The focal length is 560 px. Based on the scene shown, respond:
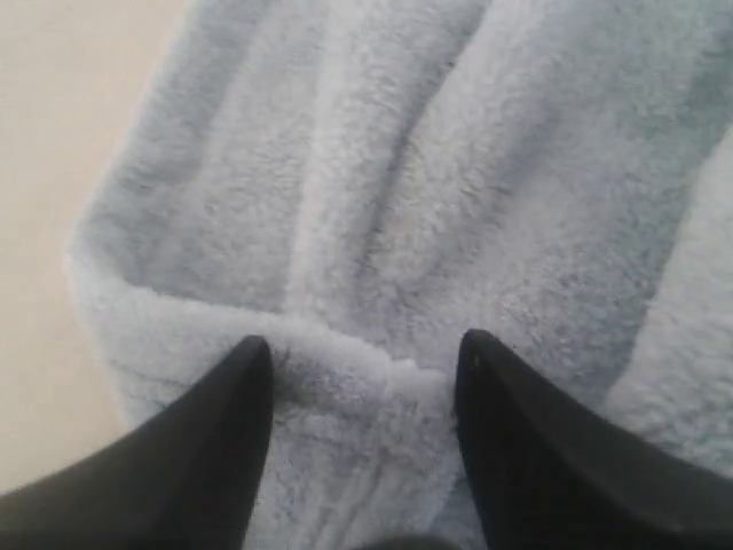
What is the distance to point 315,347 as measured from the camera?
129 millimetres

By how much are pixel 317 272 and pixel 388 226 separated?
0.021 m

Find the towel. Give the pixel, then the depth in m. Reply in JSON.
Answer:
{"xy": [401, 172], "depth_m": 0.140}

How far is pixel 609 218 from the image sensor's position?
0.136 metres

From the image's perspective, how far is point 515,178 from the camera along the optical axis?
0.455 feet

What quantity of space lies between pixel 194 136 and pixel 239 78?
0.81 inches

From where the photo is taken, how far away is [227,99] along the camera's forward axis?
155 millimetres

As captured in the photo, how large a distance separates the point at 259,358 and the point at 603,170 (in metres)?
0.095

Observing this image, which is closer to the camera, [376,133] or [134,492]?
[134,492]

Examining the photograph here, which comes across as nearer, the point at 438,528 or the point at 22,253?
the point at 438,528

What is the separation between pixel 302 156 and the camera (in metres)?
0.147

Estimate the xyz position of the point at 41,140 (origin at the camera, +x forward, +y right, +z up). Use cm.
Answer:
(16.4, -9.3, 3.1)

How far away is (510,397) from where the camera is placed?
0.089 metres

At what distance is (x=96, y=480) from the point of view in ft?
0.209

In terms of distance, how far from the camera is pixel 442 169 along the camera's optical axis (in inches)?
5.38

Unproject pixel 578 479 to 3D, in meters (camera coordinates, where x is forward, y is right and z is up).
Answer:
(0.064, 0.024, -0.026)

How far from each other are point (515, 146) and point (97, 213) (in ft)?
0.351

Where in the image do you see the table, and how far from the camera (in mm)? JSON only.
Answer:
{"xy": [57, 138], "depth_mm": 164}
